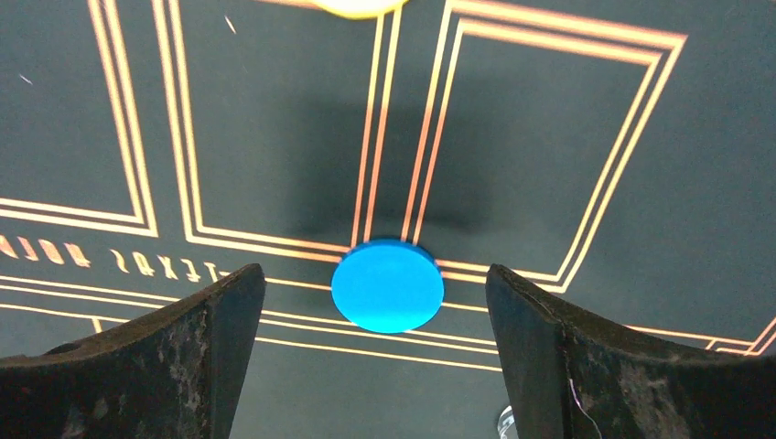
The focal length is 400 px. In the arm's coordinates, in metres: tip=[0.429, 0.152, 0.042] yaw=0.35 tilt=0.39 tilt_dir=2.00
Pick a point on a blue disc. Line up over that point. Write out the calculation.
Blue disc: at (386, 281)
Spot straight below the gripper: (379, 245)
Gap right in the picture ≈ 0.003 m
Gap up in the picture ≈ -0.018 m
Picture right, in the arm's axes = (cos(yaw), sin(yaw)) = (cos(0.35), sin(0.35)) = (0.939, 0.343)
Picture up, in the arm's axes = (-sin(yaw), cos(yaw)) = (-0.343, 0.939)
Move = gap right × picture right + gap up × picture up = 0.003 × (0.939, 0.343) + (-0.018) × (-0.343, 0.939) = (0.009, -0.016) m
Goal = tip + move = (0.429, 0.152) + (0.009, -0.016) = (0.438, 0.136) m
Length of the move = √(0.009² + (-0.016)²) = 0.018 m
Lined up already (within 0.02 m)? 0.018 < 0.02, so yes
